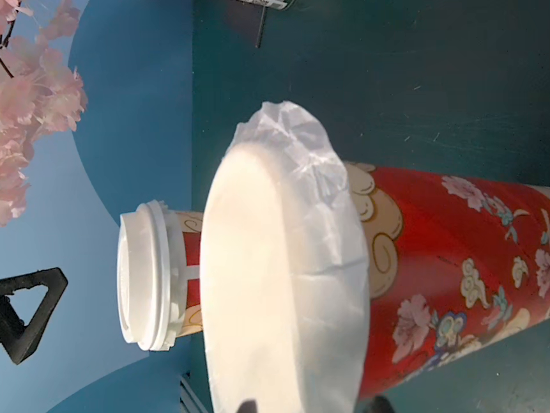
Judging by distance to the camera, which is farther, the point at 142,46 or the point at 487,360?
the point at 142,46

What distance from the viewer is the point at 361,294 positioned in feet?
0.357

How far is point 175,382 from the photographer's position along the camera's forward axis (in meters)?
0.845

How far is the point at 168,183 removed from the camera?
0.800 meters

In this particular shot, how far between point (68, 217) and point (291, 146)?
71.1 cm

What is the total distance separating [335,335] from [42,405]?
804mm

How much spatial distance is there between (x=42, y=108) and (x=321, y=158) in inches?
15.89

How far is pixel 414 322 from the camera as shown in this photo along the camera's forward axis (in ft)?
0.404

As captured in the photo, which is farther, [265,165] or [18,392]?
[18,392]

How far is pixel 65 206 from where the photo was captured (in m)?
0.737

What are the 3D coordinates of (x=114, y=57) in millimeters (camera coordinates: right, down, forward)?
(-274, -242, 752)

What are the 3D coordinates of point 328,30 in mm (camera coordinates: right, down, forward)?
(52, -156, 395)

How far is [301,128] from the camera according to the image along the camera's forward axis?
122mm

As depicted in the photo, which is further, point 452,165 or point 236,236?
point 452,165

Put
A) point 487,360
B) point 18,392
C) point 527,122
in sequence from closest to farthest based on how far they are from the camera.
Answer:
1. point 527,122
2. point 487,360
3. point 18,392

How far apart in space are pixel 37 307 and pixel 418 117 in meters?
0.315

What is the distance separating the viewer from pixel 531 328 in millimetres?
226

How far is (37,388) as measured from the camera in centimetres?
74.5

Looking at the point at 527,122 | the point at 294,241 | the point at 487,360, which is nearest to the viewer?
the point at 294,241

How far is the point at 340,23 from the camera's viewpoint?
1.238 ft

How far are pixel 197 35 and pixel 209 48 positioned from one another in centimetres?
7.9

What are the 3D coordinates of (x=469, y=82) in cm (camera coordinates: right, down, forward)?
(12.2, -7.3, 25.7)

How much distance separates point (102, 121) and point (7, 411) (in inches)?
18.09
